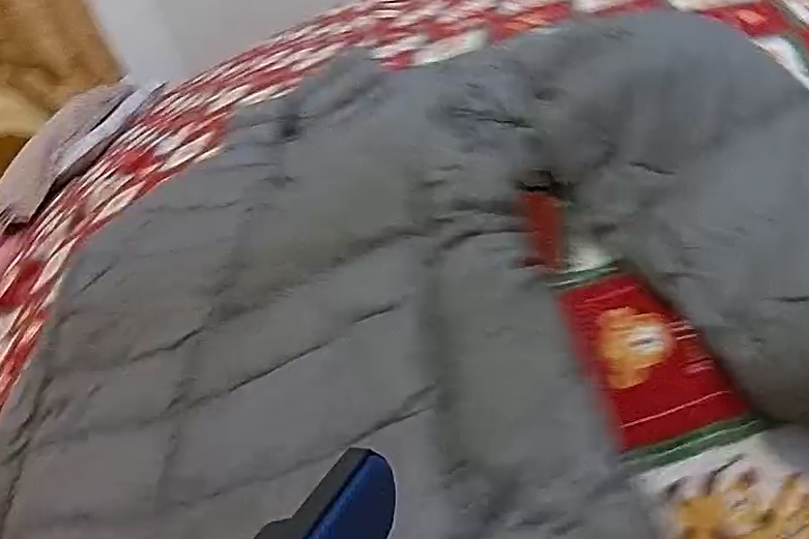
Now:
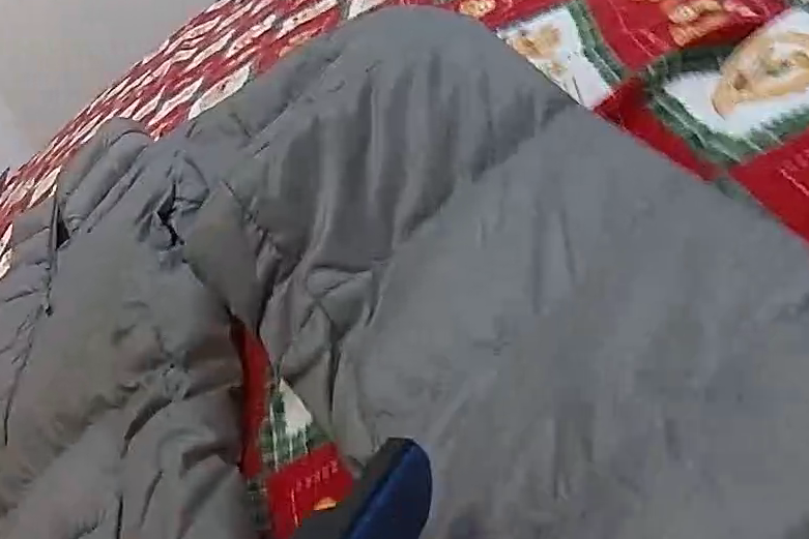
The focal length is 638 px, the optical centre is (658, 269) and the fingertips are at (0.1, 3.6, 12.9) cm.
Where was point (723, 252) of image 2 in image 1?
out of view
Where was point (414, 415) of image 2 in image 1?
[715, 254]
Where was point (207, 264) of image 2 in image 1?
[524, 148]
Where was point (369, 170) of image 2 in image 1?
[672, 109]
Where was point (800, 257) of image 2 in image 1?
out of view
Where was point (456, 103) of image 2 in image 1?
[738, 80]
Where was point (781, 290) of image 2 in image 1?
out of view
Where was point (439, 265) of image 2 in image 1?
[730, 173]
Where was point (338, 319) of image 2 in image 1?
[648, 197]
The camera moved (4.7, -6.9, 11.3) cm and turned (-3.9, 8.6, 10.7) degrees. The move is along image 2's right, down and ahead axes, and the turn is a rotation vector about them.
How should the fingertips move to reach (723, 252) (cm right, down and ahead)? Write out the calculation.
Match in image 1: out of view, so can't triangulate
Estimated depth ≈ 15.4 cm
Right of the camera = (x - centre x) · depth / focal length = (723 - 658) · 15.4 / 638 = 1.6 cm
Down from the camera = (y - centre y) · depth / focal length = (252 - 269) · 15.4 / 638 = -0.4 cm
Offset = (right, down, depth) - fingertips = (1.6, -0.4, 15.4) - (0.1, 3.6, 12.9) = (1.5, -4.0, 2.5) cm
Is that point where the fingertips would close? no
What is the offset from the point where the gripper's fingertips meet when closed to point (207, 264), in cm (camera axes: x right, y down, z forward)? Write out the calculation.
Match in image 1: (524, 148)
Lens distortion: too large to triangulate
Estimated depth ≈ 20.7 cm
Right of the camera ≈ -17.9 cm
Down from the camera ≈ -0.2 cm
Offset = (right, down, depth) - fingertips = (-17.9, -0.2, 20.7) - (0.1, 3.6, 12.9) = (-18.0, -3.8, 7.8) cm
Is that point where the fingertips would close? no
